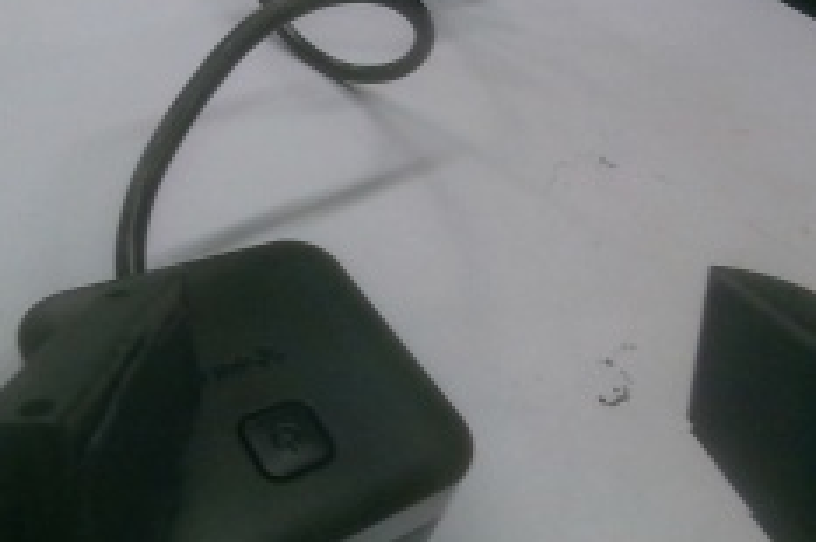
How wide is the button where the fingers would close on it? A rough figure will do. roughly 1 cm
